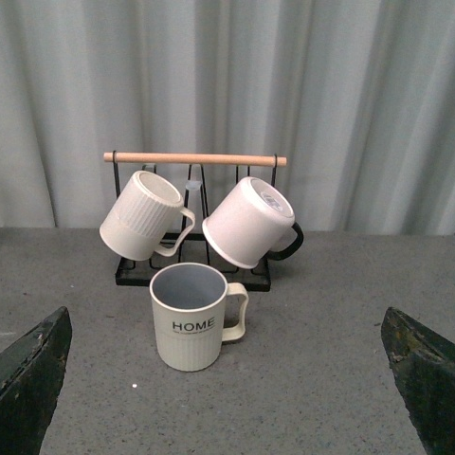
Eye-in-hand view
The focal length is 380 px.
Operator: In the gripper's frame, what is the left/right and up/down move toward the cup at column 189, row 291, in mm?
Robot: It's 8mm left and 223mm down in the gripper's frame.
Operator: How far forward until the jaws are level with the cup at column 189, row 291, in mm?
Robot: Something like 286mm.
